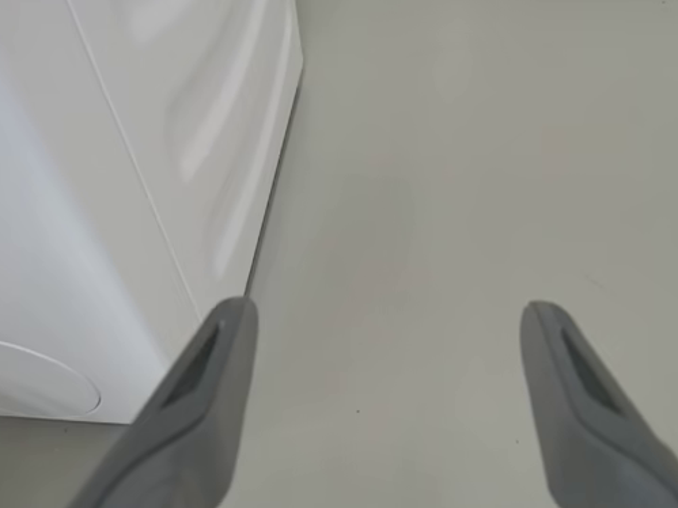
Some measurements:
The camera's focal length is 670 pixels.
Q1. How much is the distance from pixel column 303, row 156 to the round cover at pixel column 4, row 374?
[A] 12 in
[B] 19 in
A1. [A]

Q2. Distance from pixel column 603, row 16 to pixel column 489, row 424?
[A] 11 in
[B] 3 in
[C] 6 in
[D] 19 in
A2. [D]

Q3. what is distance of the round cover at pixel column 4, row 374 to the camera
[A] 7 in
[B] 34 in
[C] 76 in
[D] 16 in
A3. [D]

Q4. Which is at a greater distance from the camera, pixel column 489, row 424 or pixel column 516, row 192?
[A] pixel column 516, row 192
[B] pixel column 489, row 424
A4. [A]

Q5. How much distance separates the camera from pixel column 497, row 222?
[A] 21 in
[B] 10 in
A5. [A]

